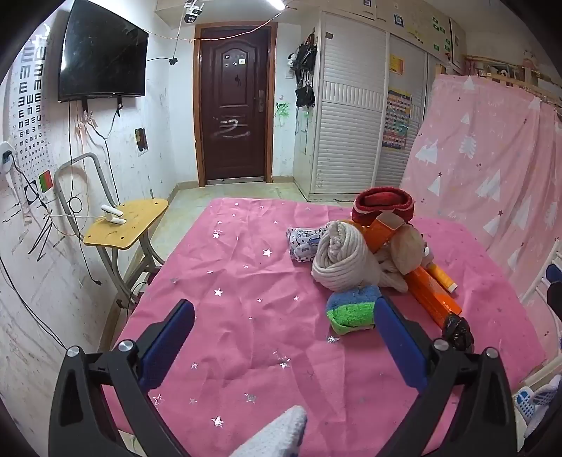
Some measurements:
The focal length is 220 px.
For the log: distance between the spot at pixel x=205, y=136 and the pink star-printed tablecloth at x=246, y=281 (m)? Answer in a sentence.
I'd say 2.44 m.
For the log: distance between the small white printed packet at x=305, y=244 and the spot at pixel x=363, y=91 (m)? Answer in a sentence.
I'd say 2.06 m.
For the log: distance between the spot at pixel x=384, y=178 and the spot at pixel x=125, y=363 (m)? Answer in a sentence.
I'd say 2.58 m.
